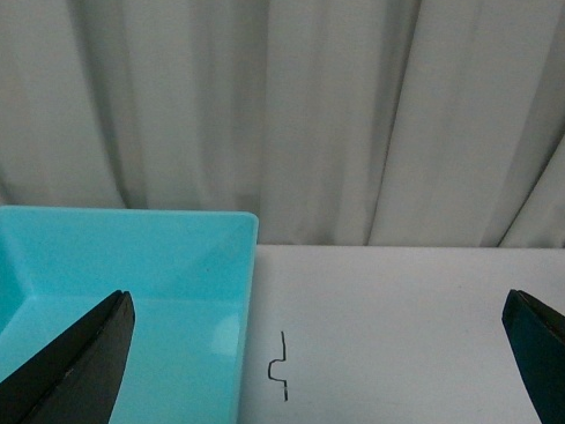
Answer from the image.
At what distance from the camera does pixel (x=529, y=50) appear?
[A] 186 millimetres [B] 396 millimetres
[B]
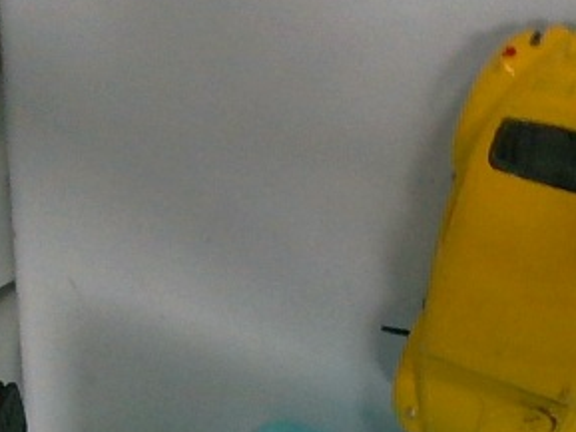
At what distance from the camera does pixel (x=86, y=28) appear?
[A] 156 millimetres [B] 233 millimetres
[B]
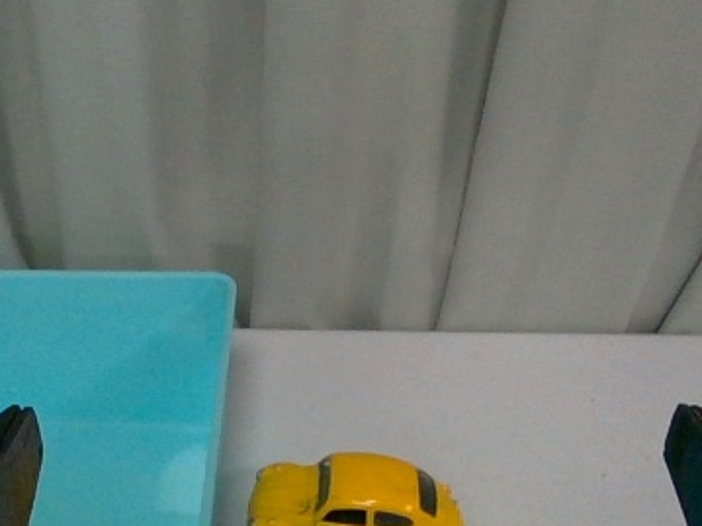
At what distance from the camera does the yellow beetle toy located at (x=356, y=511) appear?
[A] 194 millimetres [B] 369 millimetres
[B]
